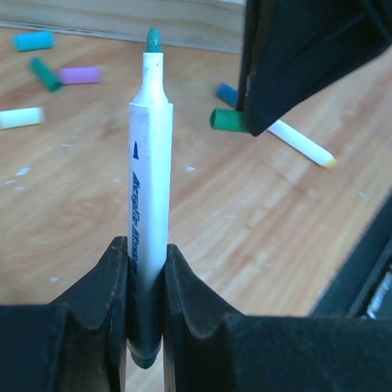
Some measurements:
true length of the green-tipped pen @ [150, 168]: 4.2 inches
the green-tipped pen @ [150, 168] width, estimated: 0.5 inches
the green-tipped pen @ [150, 168] depth value: 4.0 inches
est. distance the green-tipped pen @ [150, 168] to the green cap @ [224, 120]: 5.0 inches
the green cap @ [224, 120] distance to camera: 8.4 inches
